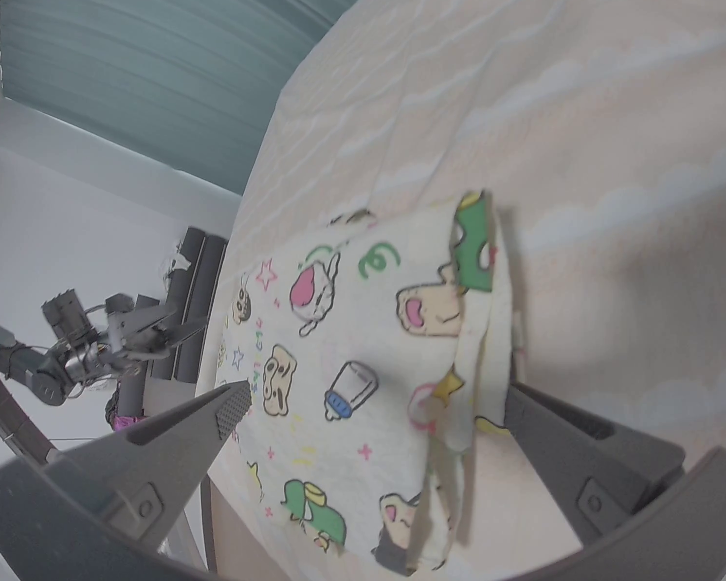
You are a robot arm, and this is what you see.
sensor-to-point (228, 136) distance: 1.501 m.
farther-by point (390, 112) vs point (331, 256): 0.067 m.
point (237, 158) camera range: 1.720 m.
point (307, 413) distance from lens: 0.141 m.
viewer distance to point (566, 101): 0.082 m.
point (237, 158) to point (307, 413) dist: 2.168 m.
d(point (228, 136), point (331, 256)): 2.009 m.
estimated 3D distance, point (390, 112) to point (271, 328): 0.216 m.
